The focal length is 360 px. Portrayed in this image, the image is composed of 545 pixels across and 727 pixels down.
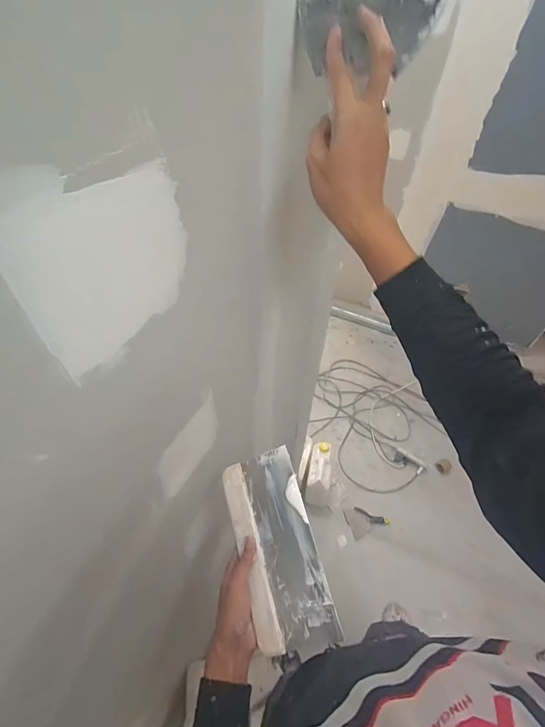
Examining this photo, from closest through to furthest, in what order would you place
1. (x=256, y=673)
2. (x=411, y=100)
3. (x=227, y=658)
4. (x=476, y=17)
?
(x=227, y=658)
(x=256, y=673)
(x=476, y=17)
(x=411, y=100)

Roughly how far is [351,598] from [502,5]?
2.235 metres

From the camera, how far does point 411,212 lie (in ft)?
6.153

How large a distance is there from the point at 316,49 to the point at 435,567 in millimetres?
1713

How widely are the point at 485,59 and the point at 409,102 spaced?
347 millimetres

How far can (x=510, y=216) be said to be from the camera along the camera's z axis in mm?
1674

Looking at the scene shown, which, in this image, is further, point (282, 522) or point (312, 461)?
point (312, 461)

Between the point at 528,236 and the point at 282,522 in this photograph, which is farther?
the point at 528,236

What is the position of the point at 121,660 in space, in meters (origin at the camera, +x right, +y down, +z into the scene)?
(-0.252, 0.496, 0.601)

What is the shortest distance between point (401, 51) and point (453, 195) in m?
1.657

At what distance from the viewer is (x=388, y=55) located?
12.93 inches

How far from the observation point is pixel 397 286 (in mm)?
382

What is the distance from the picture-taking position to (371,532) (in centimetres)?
154.0

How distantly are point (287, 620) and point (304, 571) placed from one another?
0.217 feet

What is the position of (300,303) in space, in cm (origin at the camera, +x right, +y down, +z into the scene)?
(5.0, -10.8, 64.3)

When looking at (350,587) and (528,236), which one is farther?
(528,236)

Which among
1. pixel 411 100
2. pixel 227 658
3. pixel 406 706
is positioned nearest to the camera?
pixel 406 706

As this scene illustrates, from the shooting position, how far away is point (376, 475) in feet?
5.592

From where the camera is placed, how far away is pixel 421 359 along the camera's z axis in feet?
1.316

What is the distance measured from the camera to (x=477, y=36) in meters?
1.322

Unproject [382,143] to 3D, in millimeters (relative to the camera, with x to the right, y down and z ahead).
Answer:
(110, -220, 359)

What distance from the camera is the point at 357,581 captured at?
4.762ft

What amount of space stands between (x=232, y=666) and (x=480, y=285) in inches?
83.75
